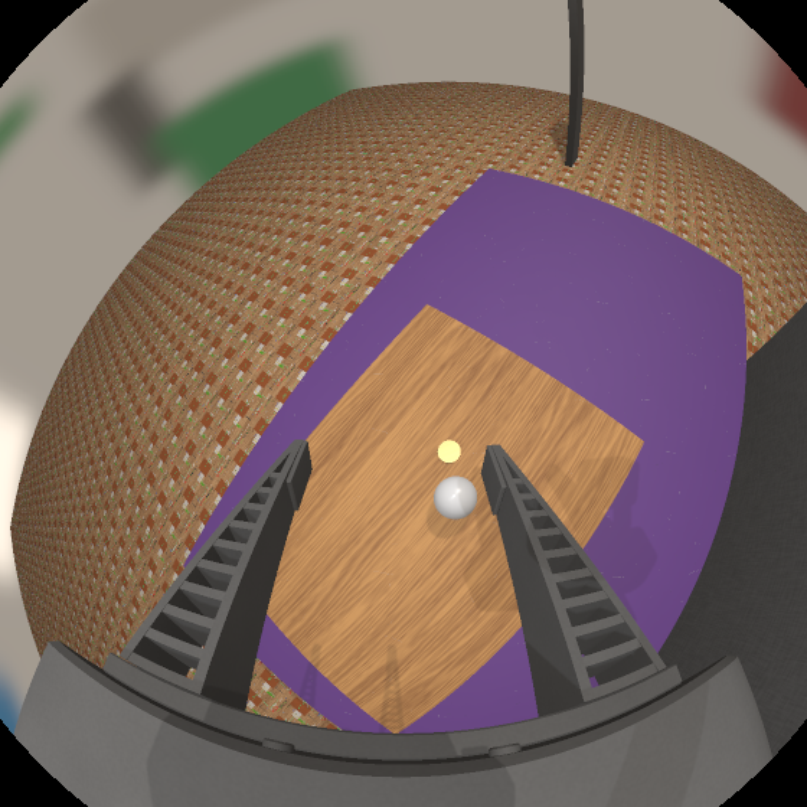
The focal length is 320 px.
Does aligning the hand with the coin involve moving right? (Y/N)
Y.
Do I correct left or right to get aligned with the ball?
Right.
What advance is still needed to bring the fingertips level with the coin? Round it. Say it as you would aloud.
Eighteen centimetres.
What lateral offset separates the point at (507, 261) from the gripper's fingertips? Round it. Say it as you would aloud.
Right by sixteen centimetres.
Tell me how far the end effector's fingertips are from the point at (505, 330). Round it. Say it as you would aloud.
Thirty-one centimetres.
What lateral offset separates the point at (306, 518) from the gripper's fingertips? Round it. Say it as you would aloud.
Left by eleven centimetres.
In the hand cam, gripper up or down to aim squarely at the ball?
Down.
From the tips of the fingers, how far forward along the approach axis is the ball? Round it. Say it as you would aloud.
Eleven centimetres.
